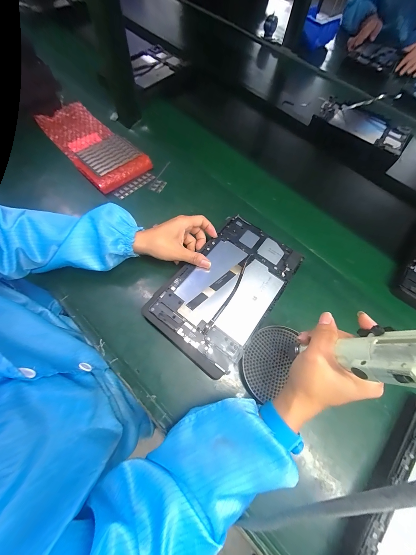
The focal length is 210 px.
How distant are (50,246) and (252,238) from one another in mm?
321

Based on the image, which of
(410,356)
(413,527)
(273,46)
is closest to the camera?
(410,356)

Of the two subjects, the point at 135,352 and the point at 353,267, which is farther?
the point at 353,267

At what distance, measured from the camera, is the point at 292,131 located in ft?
1.961

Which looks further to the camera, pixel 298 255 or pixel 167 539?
pixel 298 255

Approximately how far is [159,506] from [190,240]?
1.119 feet

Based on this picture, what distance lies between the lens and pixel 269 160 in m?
0.568

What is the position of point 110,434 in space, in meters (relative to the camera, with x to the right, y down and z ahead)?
(-0.138, 0.223, 0.304)

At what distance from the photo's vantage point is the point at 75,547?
17.7 cm

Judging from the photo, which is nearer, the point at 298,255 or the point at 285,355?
the point at 285,355

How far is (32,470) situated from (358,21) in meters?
1.500

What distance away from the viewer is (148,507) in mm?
217

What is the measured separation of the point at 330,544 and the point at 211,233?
433mm

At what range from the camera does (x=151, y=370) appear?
0.312 m

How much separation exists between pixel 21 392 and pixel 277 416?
25.9cm

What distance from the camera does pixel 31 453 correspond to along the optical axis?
0.670ft

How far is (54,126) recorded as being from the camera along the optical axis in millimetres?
509

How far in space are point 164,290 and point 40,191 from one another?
1.250ft

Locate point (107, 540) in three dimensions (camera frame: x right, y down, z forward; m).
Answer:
(-0.082, 0.215, 0.175)

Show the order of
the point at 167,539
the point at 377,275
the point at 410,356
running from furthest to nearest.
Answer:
the point at 377,275
the point at 167,539
the point at 410,356

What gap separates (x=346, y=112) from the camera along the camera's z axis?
0.593 m

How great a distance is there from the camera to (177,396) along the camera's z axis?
299 millimetres

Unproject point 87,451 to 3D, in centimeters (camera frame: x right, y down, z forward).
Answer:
(-14.4, 20.8, 25.7)
